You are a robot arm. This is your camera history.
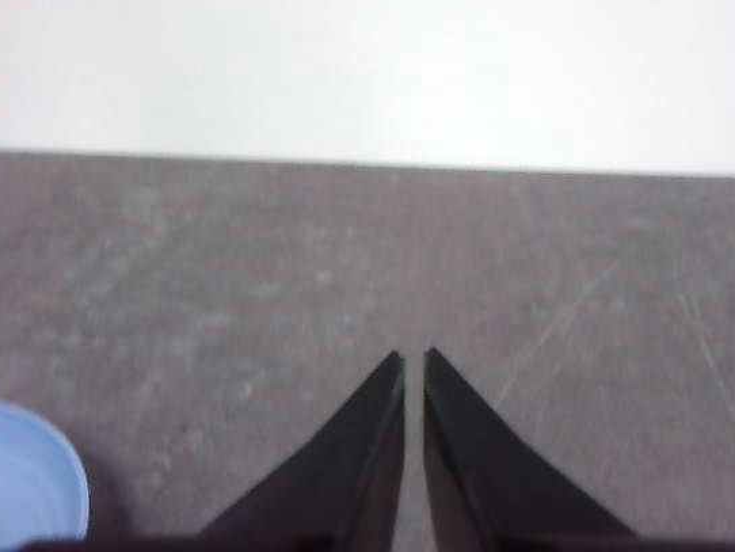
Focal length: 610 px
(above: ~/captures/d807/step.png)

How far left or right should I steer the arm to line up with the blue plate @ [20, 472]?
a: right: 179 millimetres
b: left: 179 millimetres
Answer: b: left: 179 millimetres
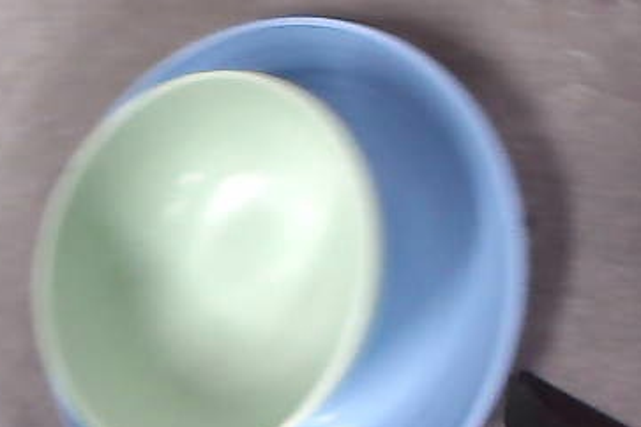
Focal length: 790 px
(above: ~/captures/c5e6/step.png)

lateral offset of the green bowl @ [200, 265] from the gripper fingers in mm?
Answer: left: 6 millimetres
